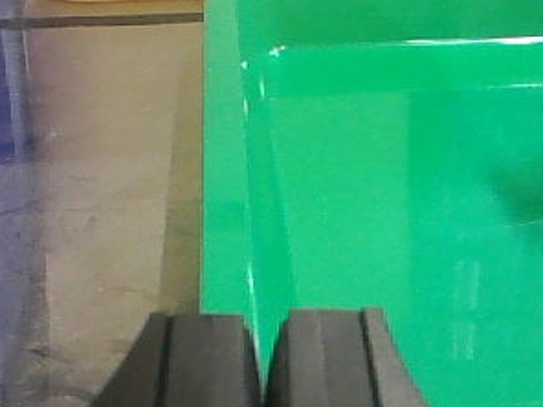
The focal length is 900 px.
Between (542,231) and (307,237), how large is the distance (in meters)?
0.07

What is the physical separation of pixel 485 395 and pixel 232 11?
0.21 meters

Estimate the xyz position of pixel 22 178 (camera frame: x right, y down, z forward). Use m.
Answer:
(-0.086, -0.009, 0.314)

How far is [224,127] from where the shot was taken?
279mm

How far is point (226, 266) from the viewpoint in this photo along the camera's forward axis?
0.22 metres

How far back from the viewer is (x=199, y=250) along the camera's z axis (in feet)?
0.90

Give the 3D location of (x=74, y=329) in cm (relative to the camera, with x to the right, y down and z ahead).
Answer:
(-5.2, 3.3, 24.2)

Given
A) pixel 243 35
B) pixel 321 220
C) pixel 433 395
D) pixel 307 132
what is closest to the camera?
pixel 433 395

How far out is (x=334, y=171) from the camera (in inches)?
12.36

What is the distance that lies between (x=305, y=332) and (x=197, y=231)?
180 mm

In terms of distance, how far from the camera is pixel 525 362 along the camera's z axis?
22.8 cm

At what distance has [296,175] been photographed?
1.022 ft

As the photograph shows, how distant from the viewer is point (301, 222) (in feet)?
0.94

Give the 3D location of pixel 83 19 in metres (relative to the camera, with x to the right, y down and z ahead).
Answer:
(-0.096, -0.094, 0.456)

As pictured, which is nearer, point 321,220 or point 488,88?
point 321,220

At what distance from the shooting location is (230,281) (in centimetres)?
21.2

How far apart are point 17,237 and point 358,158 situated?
0.12m

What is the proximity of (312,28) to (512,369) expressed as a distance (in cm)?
22.2

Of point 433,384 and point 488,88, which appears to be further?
point 488,88

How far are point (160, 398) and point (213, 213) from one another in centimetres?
14.5

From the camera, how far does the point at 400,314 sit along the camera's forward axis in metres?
0.24

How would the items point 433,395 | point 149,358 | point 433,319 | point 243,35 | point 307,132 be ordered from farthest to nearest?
point 243,35 > point 307,132 > point 433,319 > point 433,395 > point 149,358

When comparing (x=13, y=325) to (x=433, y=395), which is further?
(x=13, y=325)
